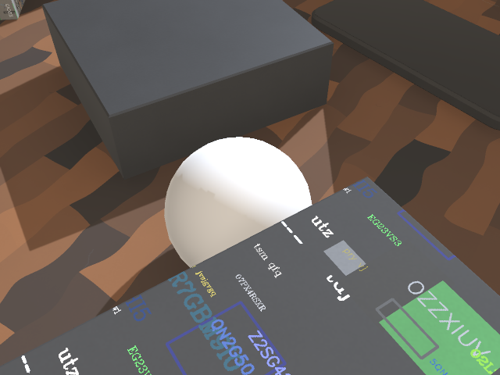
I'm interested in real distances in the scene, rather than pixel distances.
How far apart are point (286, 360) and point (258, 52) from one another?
0.631ft

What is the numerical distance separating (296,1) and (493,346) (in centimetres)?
32.0

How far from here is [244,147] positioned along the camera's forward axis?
0.194m

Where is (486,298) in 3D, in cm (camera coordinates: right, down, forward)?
(4.6, 2.2, 10.6)

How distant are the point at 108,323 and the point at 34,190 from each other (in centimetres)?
17.3

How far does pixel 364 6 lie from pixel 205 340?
30.6 centimetres

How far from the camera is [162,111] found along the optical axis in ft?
0.801

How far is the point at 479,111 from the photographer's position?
0.285 meters

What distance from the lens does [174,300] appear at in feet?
0.348

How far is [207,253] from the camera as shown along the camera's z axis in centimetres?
18.8

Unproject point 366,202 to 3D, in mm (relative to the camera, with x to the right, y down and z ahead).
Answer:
(26, 3, 123)

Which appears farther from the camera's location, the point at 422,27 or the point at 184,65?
the point at 422,27

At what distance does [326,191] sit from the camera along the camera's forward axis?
25.6 centimetres

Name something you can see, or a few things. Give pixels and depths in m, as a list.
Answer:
- ball (230,196): 0.182 m

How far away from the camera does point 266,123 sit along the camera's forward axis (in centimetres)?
28.4

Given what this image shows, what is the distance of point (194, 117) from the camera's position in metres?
0.256

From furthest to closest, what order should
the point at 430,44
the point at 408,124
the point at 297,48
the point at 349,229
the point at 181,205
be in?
the point at 430,44, the point at 408,124, the point at 297,48, the point at 181,205, the point at 349,229

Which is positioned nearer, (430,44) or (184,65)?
(184,65)
